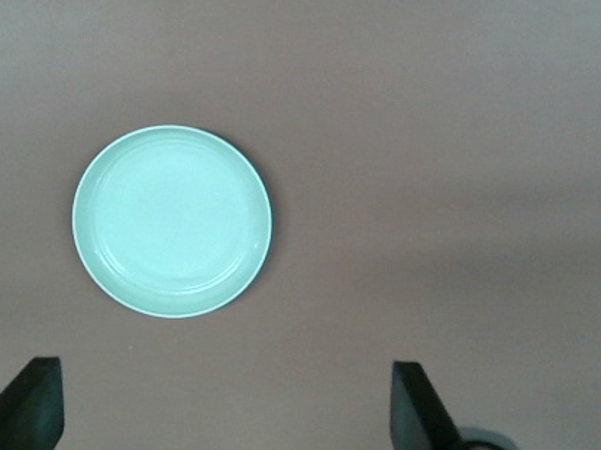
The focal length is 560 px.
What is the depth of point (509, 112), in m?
0.567
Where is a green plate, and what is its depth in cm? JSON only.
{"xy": [173, 222], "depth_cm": 58.0}
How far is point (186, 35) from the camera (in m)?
0.555
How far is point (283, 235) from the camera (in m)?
0.588
